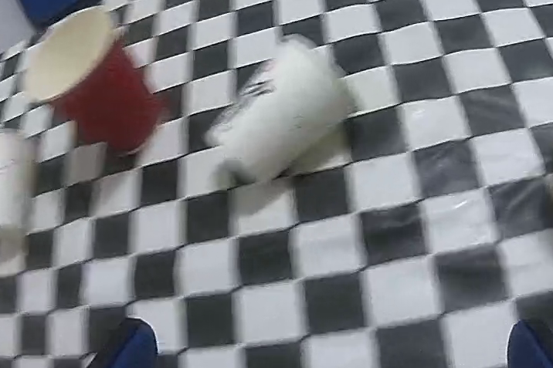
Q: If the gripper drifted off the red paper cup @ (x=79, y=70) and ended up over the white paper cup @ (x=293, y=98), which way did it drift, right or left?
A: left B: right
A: B
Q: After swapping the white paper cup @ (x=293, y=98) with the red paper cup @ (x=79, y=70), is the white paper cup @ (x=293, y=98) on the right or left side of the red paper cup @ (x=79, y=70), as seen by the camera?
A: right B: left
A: B
